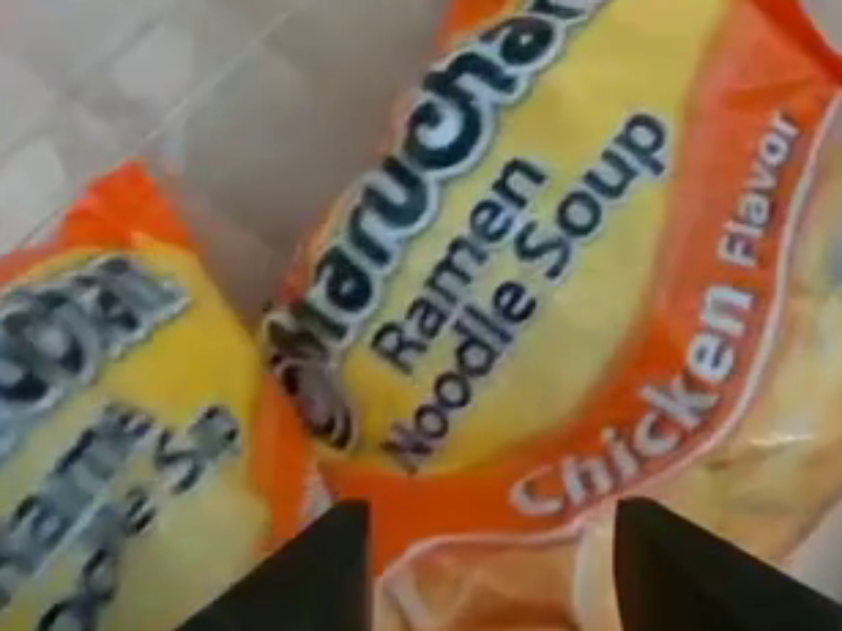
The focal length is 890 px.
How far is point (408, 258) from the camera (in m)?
0.130
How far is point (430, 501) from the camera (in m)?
0.133
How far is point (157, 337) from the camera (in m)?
0.120
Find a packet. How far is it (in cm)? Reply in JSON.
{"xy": [665, 274], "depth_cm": 12.4}
